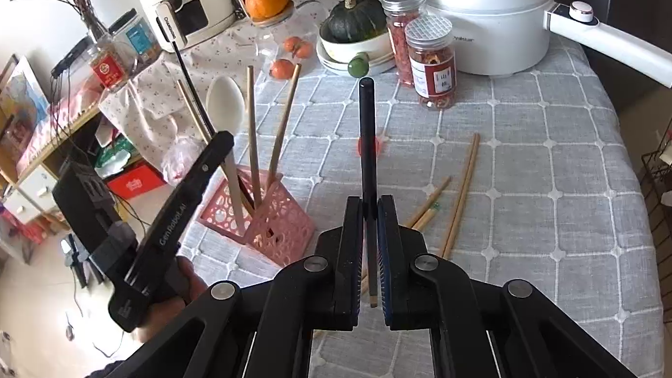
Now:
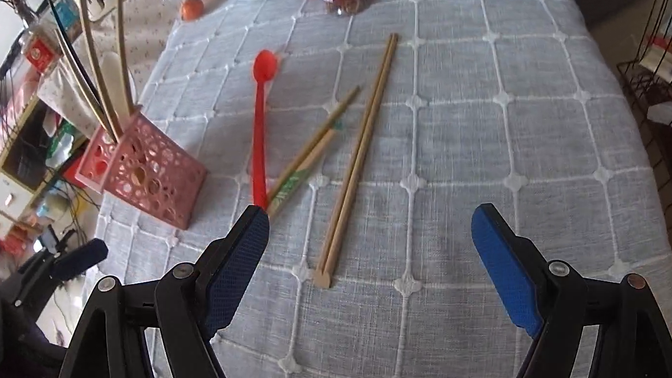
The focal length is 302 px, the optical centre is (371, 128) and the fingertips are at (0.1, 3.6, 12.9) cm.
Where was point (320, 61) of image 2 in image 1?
[416, 150]
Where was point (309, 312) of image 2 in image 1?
[408, 341]
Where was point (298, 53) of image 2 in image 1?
[396, 138]
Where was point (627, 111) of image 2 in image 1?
[641, 204]
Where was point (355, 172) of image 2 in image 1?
[449, 243]
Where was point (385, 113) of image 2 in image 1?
[471, 200]
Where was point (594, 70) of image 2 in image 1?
[621, 173]
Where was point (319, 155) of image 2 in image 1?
[421, 228]
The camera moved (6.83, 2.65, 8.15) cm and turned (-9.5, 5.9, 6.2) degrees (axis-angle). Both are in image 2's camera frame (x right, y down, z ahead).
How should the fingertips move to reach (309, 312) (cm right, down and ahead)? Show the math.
Same point in image 1: (408, 341)
Lens distortion: too large to triangulate
Depth by eye ≈ 17.0 cm
Right of the camera ≈ -4.2 cm
Down from the camera ≈ 12.2 cm
Offset = (right, down, depth) - fingertips = (-4.2, 12.2, 17.0) - (0.1, 3.6, 12.9) = (-4.3, 8.6, 4.1) cm
If I closed now, would that point be between the fingertips? no
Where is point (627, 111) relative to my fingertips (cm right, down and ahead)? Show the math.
Same point in image 1: (641, 204)
Lens distortion: too large to triangulate
Depth by eye ≈ 18.4 cm
Right of the camera ≈ 21.3 cm
Down from the camera ≈ -1.4 cm
Offset = (right, down, depth) - fingertips = (21.3, -1.4, 18.4) - (0.1, 3.6, 12.9) = (21.2, -5.0, 5.5) cm
If I closed now, would that point be between the fingertips? no
